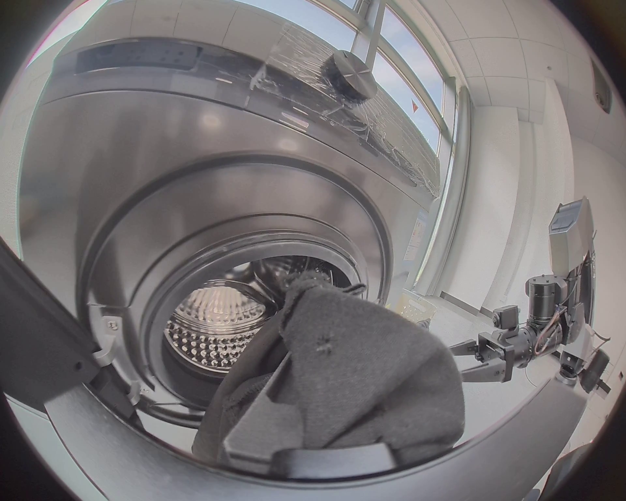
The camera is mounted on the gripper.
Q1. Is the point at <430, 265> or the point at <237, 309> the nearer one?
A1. The point at <237, 309>

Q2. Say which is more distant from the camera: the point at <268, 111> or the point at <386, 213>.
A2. The point at <386, 213>

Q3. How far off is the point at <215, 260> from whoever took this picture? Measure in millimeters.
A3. 130 millimetres

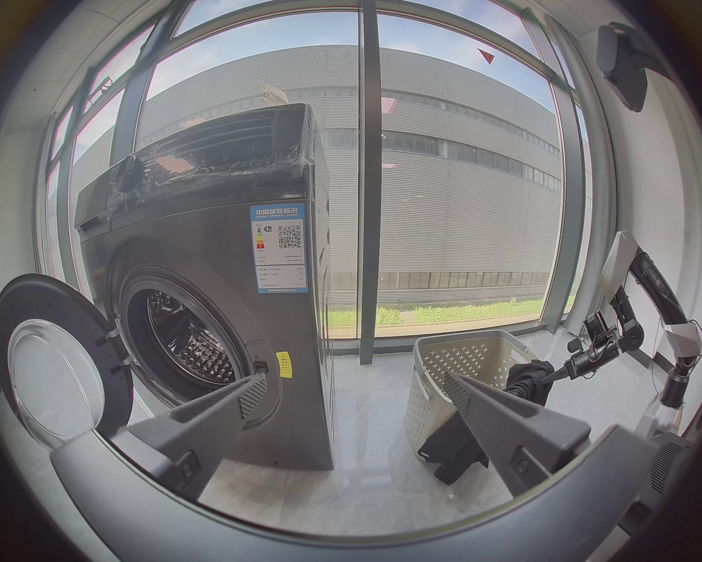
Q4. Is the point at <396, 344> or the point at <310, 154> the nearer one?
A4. The point at <310, 154>

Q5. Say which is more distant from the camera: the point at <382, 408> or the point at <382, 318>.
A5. The point at <382, 318>

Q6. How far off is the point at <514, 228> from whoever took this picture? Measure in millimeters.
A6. 873 millimetres

